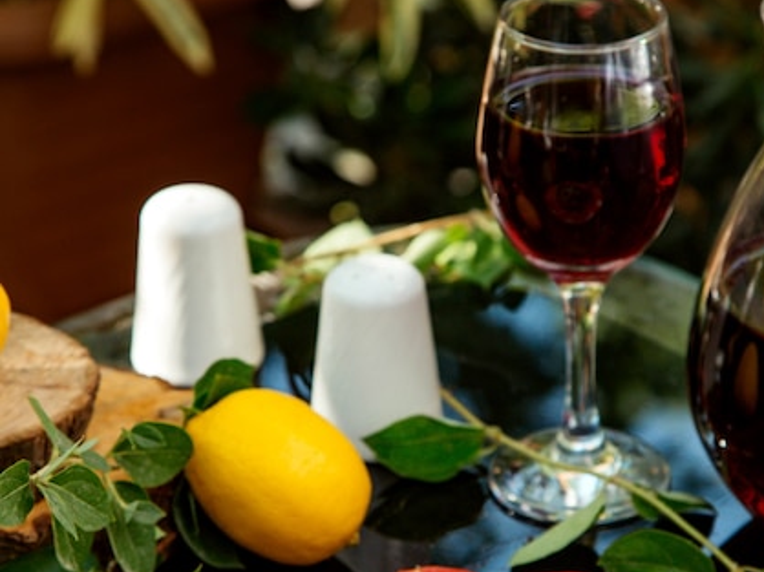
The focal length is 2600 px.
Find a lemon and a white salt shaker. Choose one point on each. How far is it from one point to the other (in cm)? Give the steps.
Lemon: at (278, 476), depth ≈ 110.2 cm
White salt shaker: at (373, 348), depth ≈ 118.1 cm
Gap across the image ≈ 7.1 cm
Depth gap = 118.1 - 110.2 = 7.9 cm
Distance = √(gap across the image² + depth gap²) = √(7.1² + 7.9²) = 10.6 cm
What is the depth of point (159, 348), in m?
1.25
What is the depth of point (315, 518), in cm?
110.3
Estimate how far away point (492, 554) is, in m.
1.15
